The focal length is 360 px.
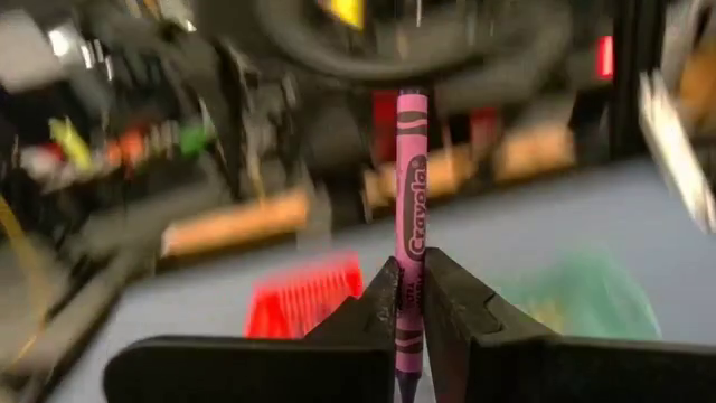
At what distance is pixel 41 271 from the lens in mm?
2826

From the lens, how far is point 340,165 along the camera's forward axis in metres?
0.471

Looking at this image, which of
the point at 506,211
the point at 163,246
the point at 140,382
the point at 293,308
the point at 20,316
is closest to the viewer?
the point at 140,382

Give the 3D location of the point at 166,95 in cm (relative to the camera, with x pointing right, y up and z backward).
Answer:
(-156.9, 88.0, -289.5)

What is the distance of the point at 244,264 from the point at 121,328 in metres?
0.177

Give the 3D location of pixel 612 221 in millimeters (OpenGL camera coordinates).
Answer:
(264, -17, -377)

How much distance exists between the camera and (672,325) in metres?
0.270

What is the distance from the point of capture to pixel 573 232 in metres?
0.380

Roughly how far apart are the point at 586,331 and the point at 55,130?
8.402ft

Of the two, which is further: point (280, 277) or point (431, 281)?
point (280, 277)

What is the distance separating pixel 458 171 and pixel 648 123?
21.0 cm

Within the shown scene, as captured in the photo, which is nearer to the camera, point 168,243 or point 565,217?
point 565,217

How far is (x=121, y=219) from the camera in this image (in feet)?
10.667

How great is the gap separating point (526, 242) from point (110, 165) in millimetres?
2092

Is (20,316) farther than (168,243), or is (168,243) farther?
(20,316)

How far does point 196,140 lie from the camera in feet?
6.085

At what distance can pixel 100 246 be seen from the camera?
2856 millimetres

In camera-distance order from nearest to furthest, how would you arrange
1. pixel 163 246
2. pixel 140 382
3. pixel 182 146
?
pixel 140 382
pixel 163 246
pixel 182 146

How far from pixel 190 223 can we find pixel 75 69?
301.5 cm

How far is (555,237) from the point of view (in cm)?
38.1

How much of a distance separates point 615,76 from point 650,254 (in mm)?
200

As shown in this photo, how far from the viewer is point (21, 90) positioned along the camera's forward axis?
2664 millimetres

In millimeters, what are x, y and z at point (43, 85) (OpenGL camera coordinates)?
(-2412, 906, -2720)
